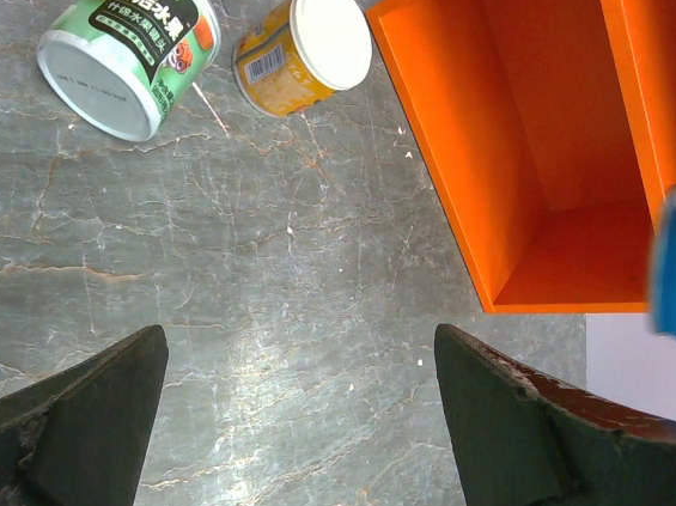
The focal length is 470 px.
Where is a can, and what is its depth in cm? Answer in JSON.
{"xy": [310, 52], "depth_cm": 27.9}
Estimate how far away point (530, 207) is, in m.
0.613
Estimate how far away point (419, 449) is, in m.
0.439
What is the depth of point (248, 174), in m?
0.329
